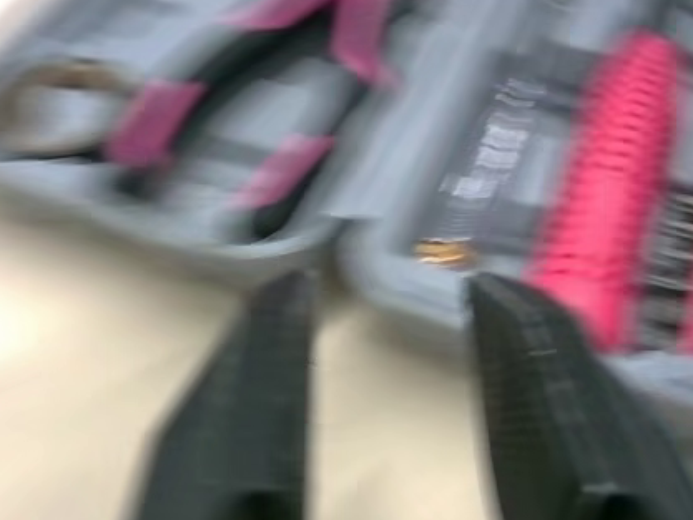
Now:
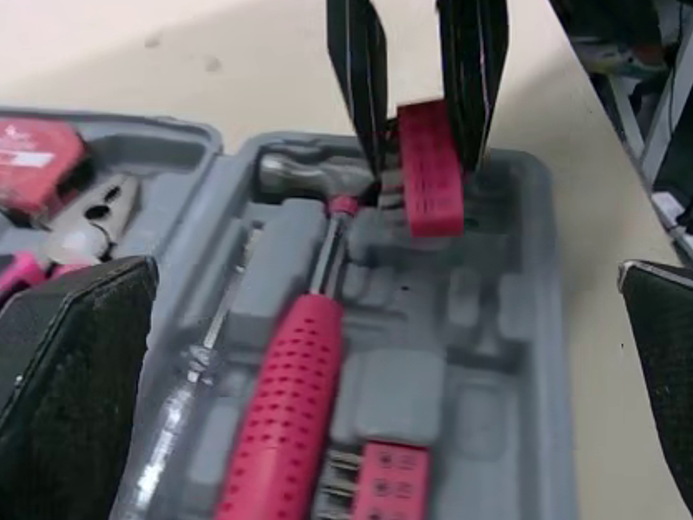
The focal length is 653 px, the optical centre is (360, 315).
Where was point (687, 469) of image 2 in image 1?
on the gripper
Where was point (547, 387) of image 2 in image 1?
out of view
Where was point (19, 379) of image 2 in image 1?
on the gripper
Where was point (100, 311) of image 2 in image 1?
on the gripper
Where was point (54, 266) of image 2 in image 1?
out of view
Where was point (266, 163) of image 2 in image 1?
out of view
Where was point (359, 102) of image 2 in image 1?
out of view
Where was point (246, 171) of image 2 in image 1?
out of view
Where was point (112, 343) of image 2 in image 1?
on the gripper
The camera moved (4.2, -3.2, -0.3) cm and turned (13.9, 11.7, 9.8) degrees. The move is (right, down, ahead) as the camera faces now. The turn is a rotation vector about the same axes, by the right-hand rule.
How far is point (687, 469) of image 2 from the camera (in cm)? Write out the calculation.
Same point in image 1: it moves with the camera, so can't triangulate
Depth ≈ 8.1 cm
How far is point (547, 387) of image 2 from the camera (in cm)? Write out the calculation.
Same point in image 1: out of view, so can't triangulate
Depth ≈ 16.9 cm
